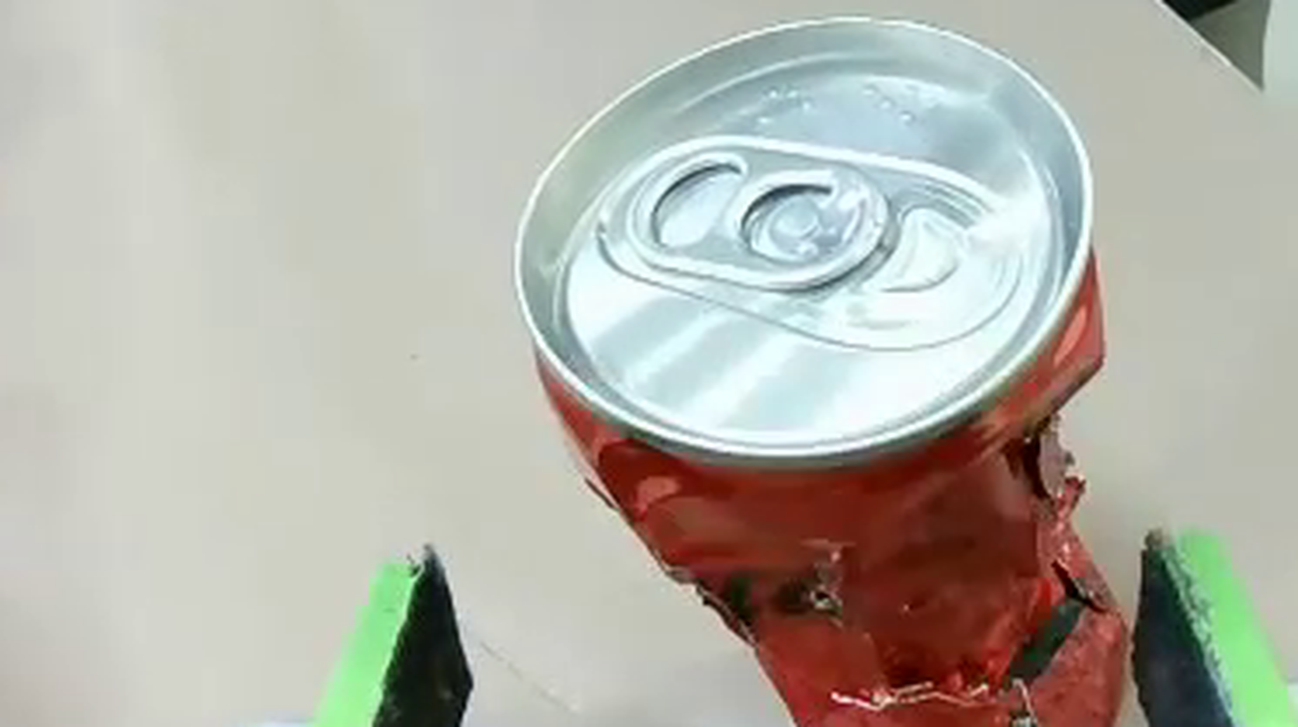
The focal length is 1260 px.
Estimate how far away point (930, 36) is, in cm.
12.0
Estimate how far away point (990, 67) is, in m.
0.117
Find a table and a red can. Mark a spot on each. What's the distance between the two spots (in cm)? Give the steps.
Table: at (342, 182), depth ~ 30.4 cm
Red can: at (850, 600), depth ~ 13.0 cm
Difference across the image ~ 12.6 cm
Depth difference = 30.4 - 13.0 = 17.4 cm
Distance = sqrt(difference across the image**2 + depth difference**2) = sqrt(12.6**2 + 17.4**2) = 21.5 cm
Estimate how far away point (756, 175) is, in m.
0.116
